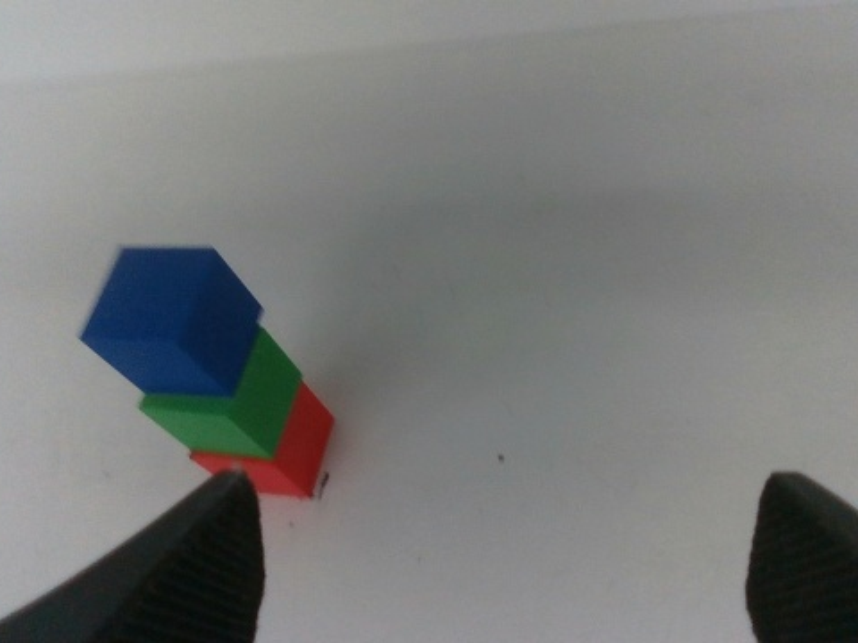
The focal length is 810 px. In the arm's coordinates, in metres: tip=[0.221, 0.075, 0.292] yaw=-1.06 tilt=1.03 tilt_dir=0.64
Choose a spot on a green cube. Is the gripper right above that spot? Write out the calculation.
Green cube: pixel (222, 425)
Spot straight below the gripper: below the picture
Error right in the picture: about -0.163 m
Error up in the picture: about 0.151 m
Picture right, in the arm's axes = (cos(yaw), sin(yaw)) = (cos(-1.06), sin(-1.06)) = (0.489, -0.872)
Picture up, in the arm's axes = (-sin(yaw), cos(yaw)) = (0.872, 0.489)
Move = error right * picture right + error up * picture up = -0.163 * (0.489, -0.872) + 0.151 * (0.872, 0.489) = (0.052, 0.216) m
New position = tip + move = (0.221, 0.075) + (0.052, 0.216) = (0.273, 0.291) m
Length of the move = sqrt(0.052^2 + 0.216^2) = 0.222 m
Lined up (within 0.02 m)? 0.222 >= 0.02, so no
